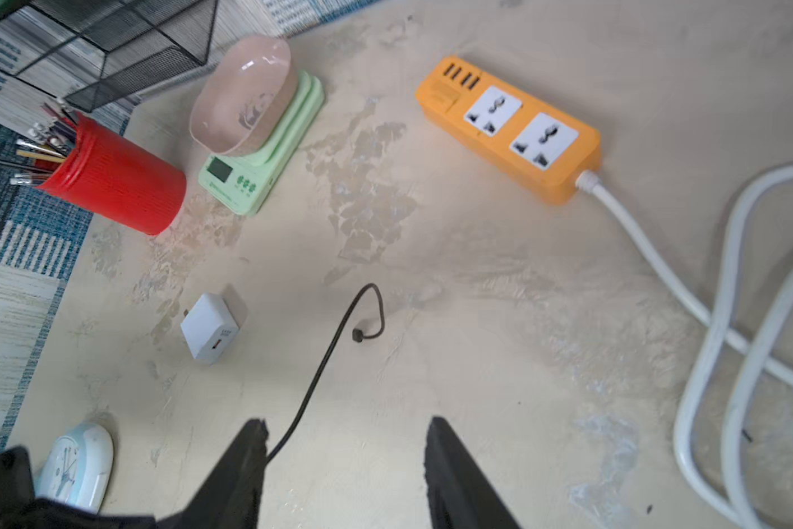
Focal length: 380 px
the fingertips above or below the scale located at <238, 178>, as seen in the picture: below
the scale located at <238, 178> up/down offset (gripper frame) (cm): 7 down
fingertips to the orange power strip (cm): 27
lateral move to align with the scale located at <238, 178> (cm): 14 left
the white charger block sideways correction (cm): 15 left
